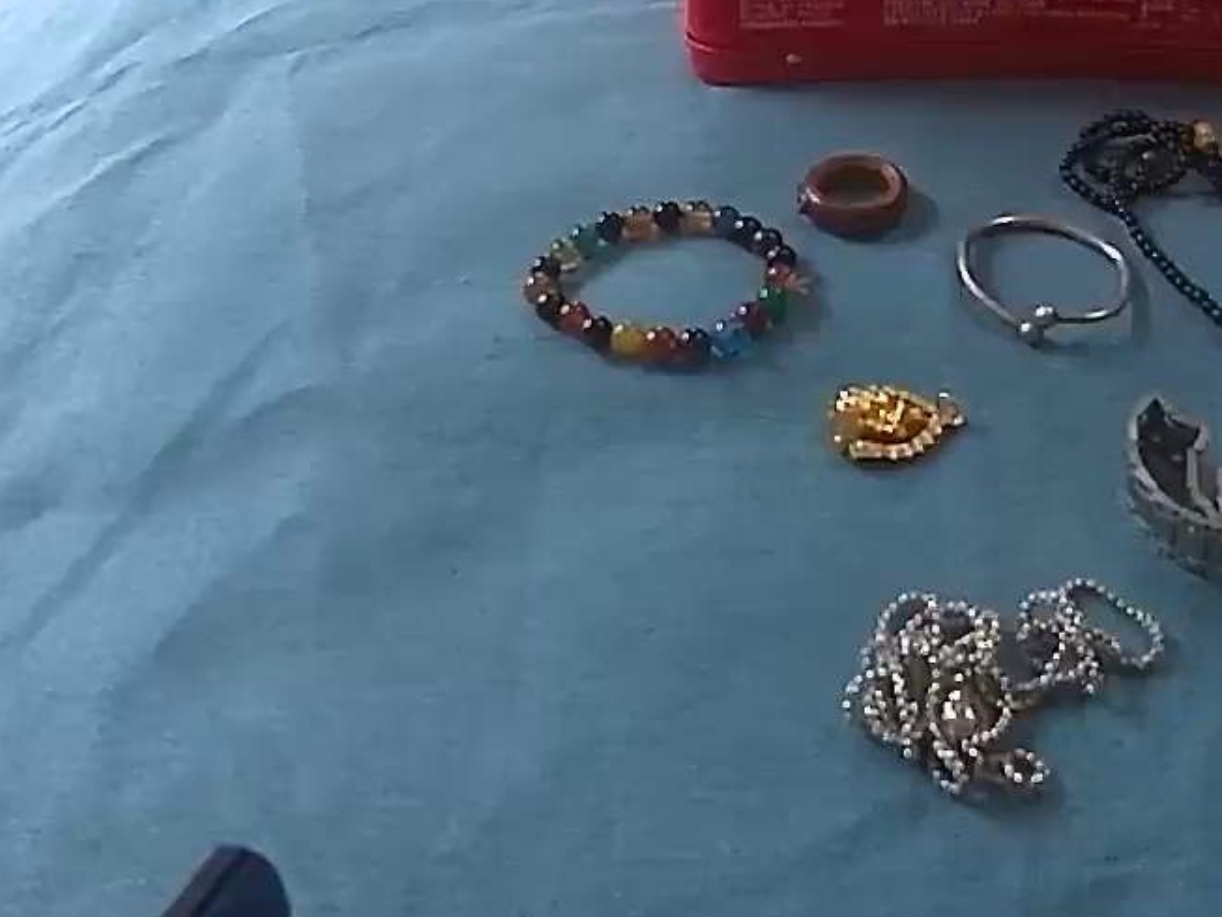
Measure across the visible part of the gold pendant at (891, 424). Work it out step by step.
True span ~ 3.0 cm
Endpoints: (828, 424), (959, 424)
Apparent span = 959 - 828 = 131 px
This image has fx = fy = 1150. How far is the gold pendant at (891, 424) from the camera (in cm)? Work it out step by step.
Depth = focal length * true span / apparent span = 1150 * 3.0 / 131 = 26.3 cm
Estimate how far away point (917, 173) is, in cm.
31.7
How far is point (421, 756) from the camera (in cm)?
21.4
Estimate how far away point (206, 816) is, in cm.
20.6
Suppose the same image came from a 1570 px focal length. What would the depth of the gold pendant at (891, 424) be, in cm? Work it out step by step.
Depth = focal length * true span / apparent span = 1570 * 3.0 / 131 = 36.0 cm
